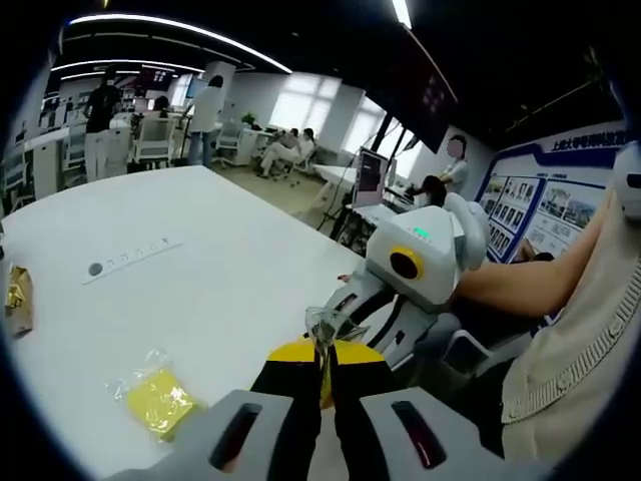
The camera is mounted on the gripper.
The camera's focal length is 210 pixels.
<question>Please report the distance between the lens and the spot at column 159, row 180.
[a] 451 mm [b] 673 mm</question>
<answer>b</answer>
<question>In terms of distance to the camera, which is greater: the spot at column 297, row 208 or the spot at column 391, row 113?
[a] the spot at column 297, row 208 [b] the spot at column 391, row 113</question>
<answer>a</answer>
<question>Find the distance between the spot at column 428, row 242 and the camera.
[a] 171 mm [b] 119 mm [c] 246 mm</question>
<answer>b</answer>
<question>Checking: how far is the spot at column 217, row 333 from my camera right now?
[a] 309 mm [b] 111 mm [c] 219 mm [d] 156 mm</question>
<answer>a</answer>
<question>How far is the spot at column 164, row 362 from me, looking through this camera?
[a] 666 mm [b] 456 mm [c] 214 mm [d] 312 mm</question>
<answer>c</answer>
